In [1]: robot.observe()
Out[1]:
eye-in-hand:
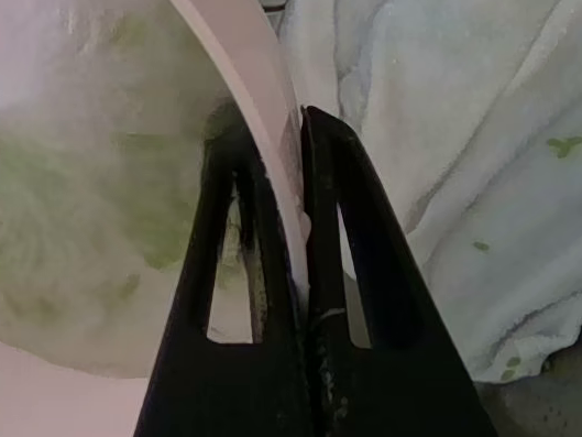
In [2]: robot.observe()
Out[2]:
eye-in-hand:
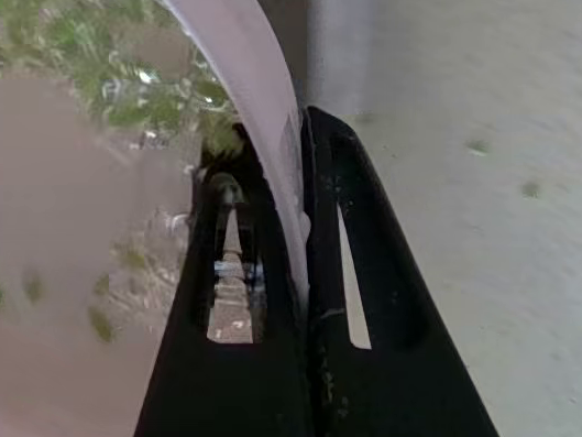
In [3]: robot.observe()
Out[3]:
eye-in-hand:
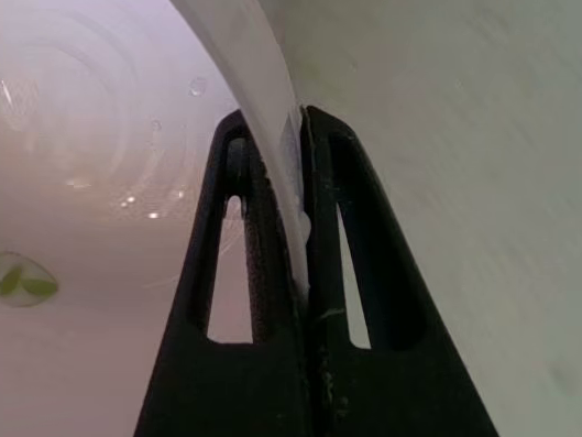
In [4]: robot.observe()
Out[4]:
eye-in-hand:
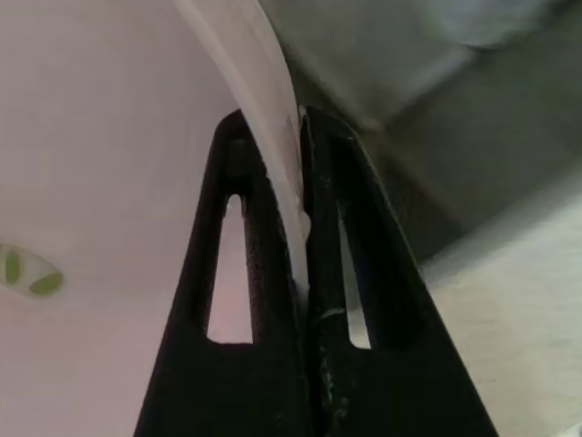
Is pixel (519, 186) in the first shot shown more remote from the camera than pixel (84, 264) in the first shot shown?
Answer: Yes.
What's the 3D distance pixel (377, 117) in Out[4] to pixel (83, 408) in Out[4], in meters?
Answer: About 0.360 meters.
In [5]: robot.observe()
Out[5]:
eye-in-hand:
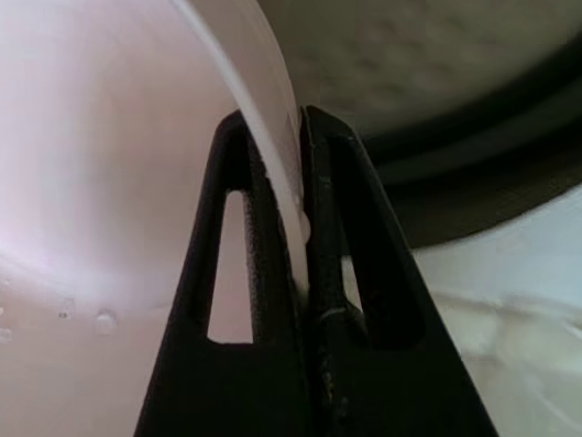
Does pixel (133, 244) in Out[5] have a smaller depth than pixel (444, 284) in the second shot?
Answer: Yes.
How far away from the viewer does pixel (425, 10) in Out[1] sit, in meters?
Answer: About 0.326 meters.
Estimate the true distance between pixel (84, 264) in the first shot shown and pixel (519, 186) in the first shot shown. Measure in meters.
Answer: About 0.230 meters.
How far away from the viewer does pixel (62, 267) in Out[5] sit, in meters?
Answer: About 0.212 meters.
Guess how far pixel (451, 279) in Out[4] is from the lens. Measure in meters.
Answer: About 0.328 meters.
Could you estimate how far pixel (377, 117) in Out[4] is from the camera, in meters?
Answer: About 0.510 meters.
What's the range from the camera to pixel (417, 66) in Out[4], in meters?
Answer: About 0.490 meters.
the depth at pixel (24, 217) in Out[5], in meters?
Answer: About 0.206 meters.
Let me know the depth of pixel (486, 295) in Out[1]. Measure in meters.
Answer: About 0.387 meters.
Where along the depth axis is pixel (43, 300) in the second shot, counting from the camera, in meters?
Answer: About 0.202 meters.
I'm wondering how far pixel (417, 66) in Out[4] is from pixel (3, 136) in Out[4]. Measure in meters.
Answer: About 0.354 meters.
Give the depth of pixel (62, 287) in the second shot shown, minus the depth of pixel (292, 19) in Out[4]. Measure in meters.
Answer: -0.299 meters.
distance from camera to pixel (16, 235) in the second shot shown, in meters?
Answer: About 0.200 meters.
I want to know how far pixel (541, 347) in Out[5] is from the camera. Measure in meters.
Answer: About 0.531 meters.
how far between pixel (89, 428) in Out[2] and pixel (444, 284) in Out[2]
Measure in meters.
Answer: About 0.241 meters.
